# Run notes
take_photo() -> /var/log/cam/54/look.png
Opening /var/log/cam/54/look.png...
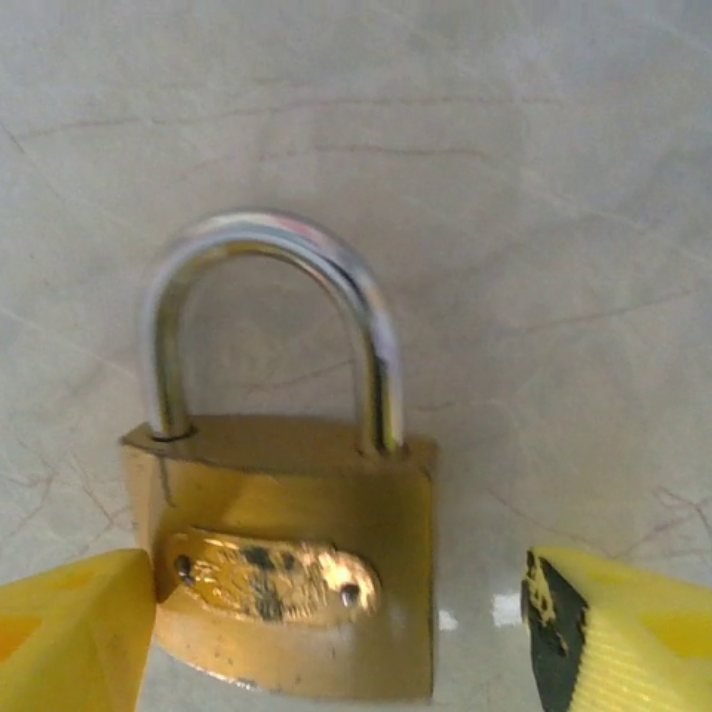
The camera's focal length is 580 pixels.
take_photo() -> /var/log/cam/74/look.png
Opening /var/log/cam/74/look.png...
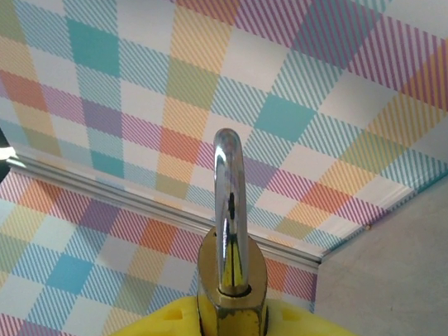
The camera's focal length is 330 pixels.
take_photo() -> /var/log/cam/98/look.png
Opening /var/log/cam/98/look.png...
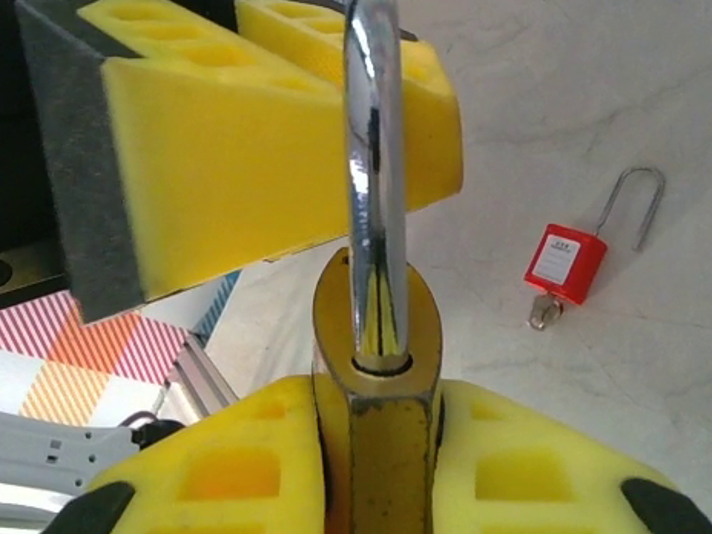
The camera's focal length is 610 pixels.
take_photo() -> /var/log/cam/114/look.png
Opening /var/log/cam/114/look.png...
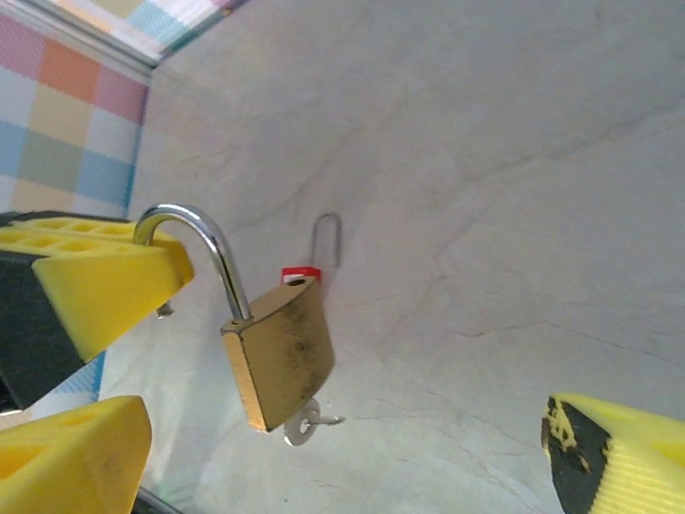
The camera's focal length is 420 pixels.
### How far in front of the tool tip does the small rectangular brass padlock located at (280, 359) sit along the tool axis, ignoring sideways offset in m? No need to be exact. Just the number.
0.05

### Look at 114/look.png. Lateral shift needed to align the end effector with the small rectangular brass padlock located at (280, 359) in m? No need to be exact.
0.02 left

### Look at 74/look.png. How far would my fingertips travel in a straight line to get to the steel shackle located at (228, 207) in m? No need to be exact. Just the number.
0.04

